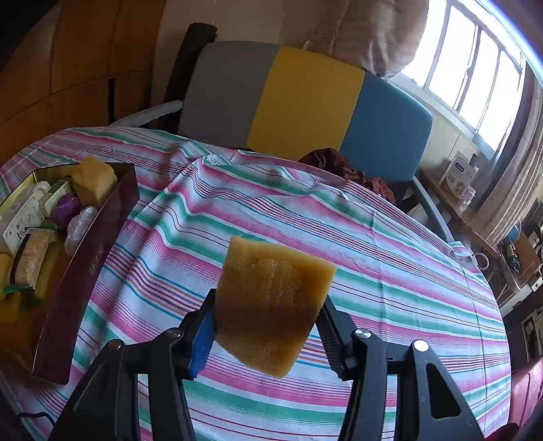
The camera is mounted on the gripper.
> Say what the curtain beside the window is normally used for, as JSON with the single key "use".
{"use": "covering the window to block light and give privacy"}
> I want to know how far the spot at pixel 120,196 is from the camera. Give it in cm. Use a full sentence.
The camera is separated from the spot at pixel 120,196 by 20.0 centimetres.
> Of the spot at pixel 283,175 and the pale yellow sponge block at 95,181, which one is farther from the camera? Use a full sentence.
Of the pair the pale yellow sponge block at 95,181 and the spot at pixel 283,175, the one farther out is the spot at pixel 283,175.
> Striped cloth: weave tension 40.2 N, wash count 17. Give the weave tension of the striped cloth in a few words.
40.2 N
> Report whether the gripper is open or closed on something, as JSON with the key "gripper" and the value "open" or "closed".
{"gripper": "closed"}
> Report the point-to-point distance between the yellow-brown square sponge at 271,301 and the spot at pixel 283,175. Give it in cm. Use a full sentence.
The spot at pixel 283,175 lies at a distance from the yellow-brown square sponge at 271,301 of about 29.2 centimetres.
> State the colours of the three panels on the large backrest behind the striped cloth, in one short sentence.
The panels are grey, yellow and blue.
